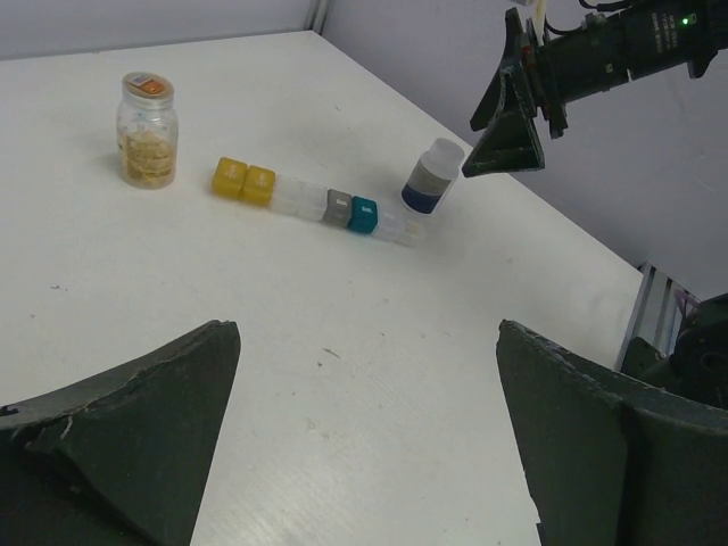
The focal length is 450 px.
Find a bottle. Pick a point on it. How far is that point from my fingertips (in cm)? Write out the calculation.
Where the fingertips would meet: pixel (364, 331), depth ≈ 14.9 cm
Bottle: pixel (148, 125), depth ≈ 38.1 cm
Forward = object depth - fingertip depth = 38.1 - 14.9 = 23.2 cm
Right of the fingertips ≈ -18.6 cm
Down from the fingertips ≈ -14.9 cm
Straight-line distance = sqrt(forward^2 + right^2 + down^2) = sqrt(23.2^2 + (-18.6)^2 + (-14.9)^2) = 33.3 cm
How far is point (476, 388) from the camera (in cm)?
41.2
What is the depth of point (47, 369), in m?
0.29
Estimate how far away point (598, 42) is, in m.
0.35
